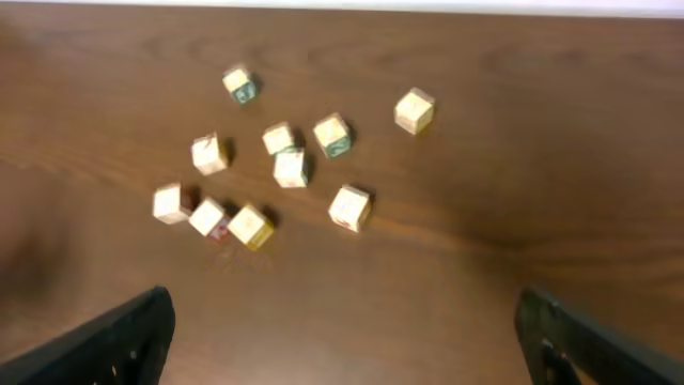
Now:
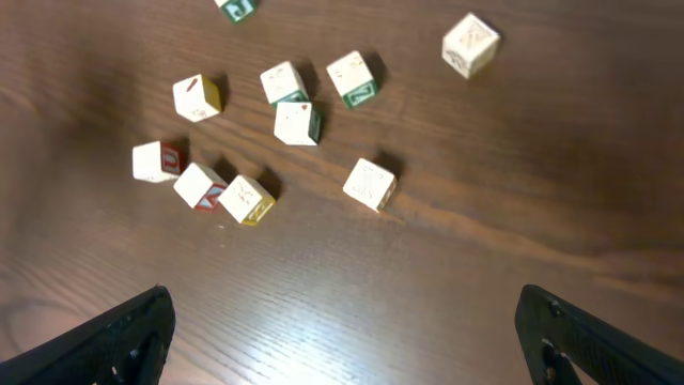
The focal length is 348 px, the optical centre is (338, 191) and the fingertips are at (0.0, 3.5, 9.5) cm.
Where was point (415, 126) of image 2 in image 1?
[380, 169]
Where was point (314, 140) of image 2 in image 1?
[304, 182]
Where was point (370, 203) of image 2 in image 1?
[351, 219]
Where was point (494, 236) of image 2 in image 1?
[450, 241]
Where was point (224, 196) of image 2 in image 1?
[233, 223]
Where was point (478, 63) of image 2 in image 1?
[421, 123]
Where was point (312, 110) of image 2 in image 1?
[303, 158]
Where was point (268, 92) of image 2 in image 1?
[269, 147]
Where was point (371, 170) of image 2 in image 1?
[351, 191]
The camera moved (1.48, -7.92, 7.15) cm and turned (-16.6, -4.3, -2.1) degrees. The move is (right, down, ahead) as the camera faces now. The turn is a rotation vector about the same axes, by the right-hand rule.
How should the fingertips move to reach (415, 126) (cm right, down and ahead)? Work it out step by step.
Same point in image 1: (380, 169)
Lens distortion: small
Corrected for the turn = (380, 169) rotated by (16.6, 4.3, 2.1) degrees = (413, 64)
Parallax in y = 64 - 126 = -62 px
Pixels from centre = 64 - 191 = -127 px
Depth = (focal length × move down - pixels from centre × move ahead) / parallax = (348 × (-7.92) - (-127) × 7.15) / (-62) = (-2756.16 - (-908.05)) / (-62) = -1848.11 / (-62) = 29.8 cm
Right of the camera = (x - centre x) × depth / focal length = (415 - 338) × 29.8 / 348 = 6.6 cm
Down from the camera = (y - centre y) × depth / focal length = (126 - 191) × 29.8 / 348 = -5.6 cm
From the fingertips = (right, down, depth) - fingertips = (6.6, -5.6, 29.8) - (0.0, 3.5, 9.5) = (6.6, -9.1, 20.3) cm
Between the fingers? no
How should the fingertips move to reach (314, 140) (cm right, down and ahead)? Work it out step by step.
Same point in image 1: (304, 182)
Lens distortion: small
Corrected for the turn = (304, 182) rotated by (16.6, 4.3, 2.1) degrees = (332, 77)
Parallax in y = 77 - 140 = -63 px
Pixels from centre = 77 - 191 = -114 px
Depth = (focal length × move down - pixels from centre × move ahead) / parallax = (348 × (-7.92) - (-114) × 7.15) / (-63) = (-2756.16 - (-815.1)) / (-63) = -1941.06 / (-63) = 30.8 cm
Right of the camera = (x - centre x) × depth / focal length = (314 - 338) × 30.8 / 348 = -2.1 cm
Down from the camera = (y - centre y) × depth / focal length = (140 - 191) × 30.8 / 348 = -4.5 cm
From the fingertips = (right, down, depth) - fingertips = (-2.1, -4.5, 30.8) - (0.0, 3.5, 9.5) = (-2.1, -8.0, 21.3) cm
Between the fingers? no
